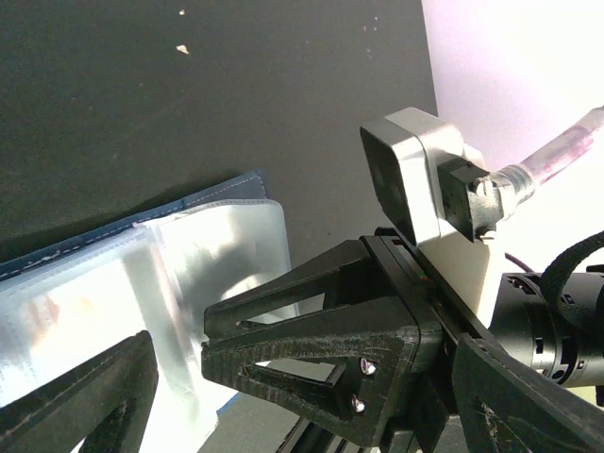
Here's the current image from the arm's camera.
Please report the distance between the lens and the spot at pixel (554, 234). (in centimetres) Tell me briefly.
The spot at pixel (554, 234) appears at a camera distance of 62 centimetres.

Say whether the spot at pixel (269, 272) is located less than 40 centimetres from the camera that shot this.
yes

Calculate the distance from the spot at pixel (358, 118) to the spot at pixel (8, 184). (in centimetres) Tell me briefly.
distance from the spot at pixel (358, 118) to the spot at pixel (8, 184) is roughly 27 centimetres

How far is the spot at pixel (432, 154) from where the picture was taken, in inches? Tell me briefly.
In camera coordinates, the spot at pixel (432, 154) has a depth of 5 inches.

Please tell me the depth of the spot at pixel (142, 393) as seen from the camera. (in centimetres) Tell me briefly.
The camera is separated from the spot at pixel (142, 393) by 9 centimetres.

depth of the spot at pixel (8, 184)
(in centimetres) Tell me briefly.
The camera is separated from the spot at pixel (8, 184) by 11 centimetres.

